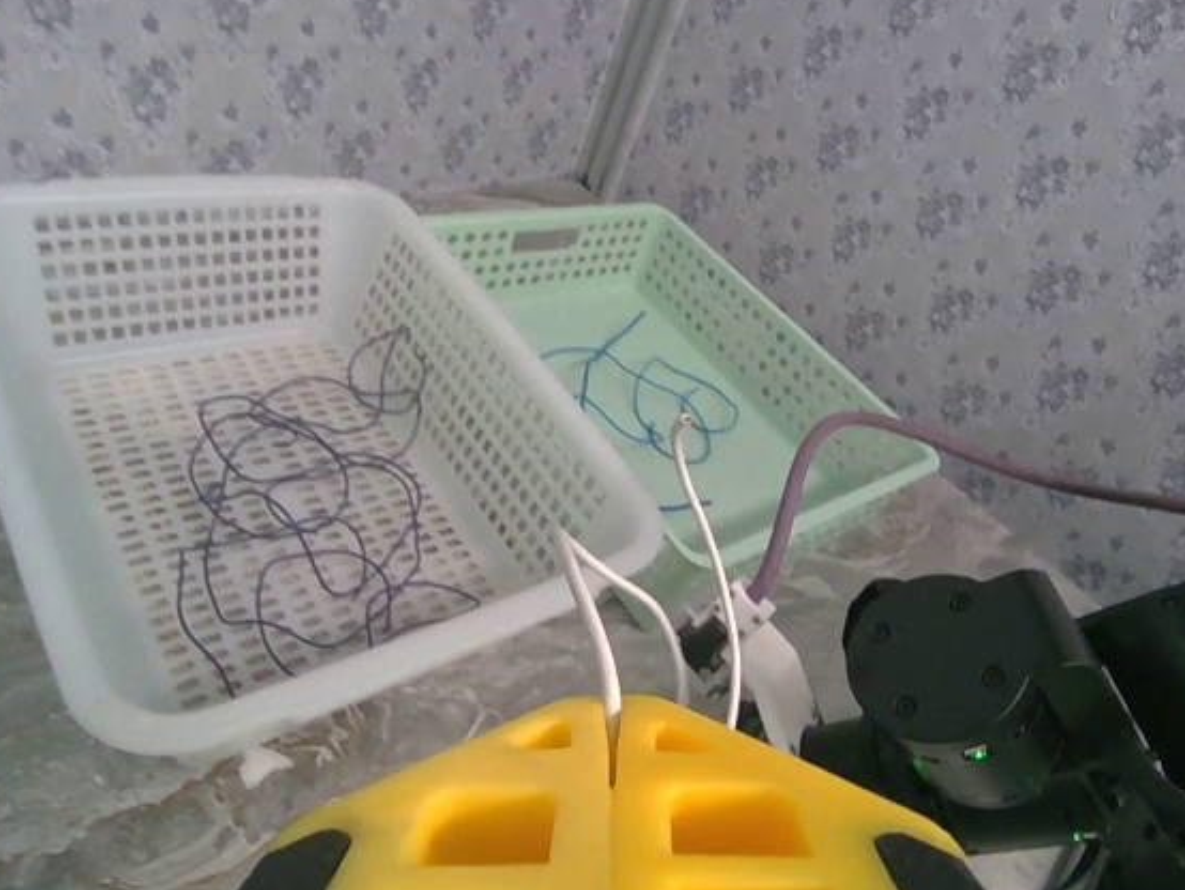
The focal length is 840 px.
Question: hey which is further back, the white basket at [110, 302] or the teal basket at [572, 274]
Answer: the teal basket

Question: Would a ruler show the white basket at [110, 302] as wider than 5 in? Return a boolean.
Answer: true

